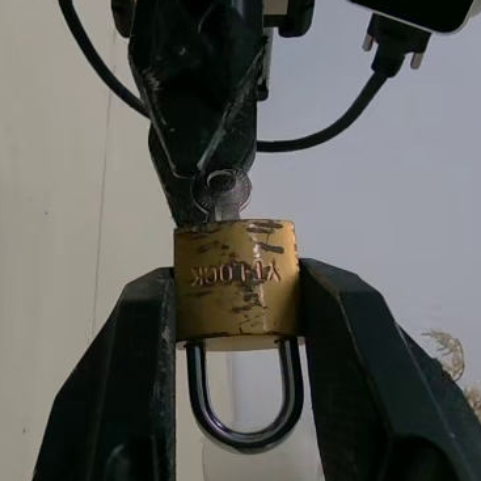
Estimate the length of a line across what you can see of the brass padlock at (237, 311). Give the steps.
True span ≈ 4.1 cm
Opposite edges: (234, 221), (243, 453)
Span in the image = √((243 - 234)² + (453 - 221)²) = 232 px
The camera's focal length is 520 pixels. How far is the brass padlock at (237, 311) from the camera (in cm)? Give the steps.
Distance from the camera = focal length × true span / span in the image = 520 × 4.1 / 232 = 9.2 cm
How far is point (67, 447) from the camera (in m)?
0.062
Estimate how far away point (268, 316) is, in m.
0.090
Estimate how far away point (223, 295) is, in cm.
9.1
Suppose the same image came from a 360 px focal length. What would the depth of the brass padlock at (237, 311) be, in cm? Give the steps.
Distance from the camera = focal length × true span / span in the image = 360 × 4.1 / 232 = 6.4 cm
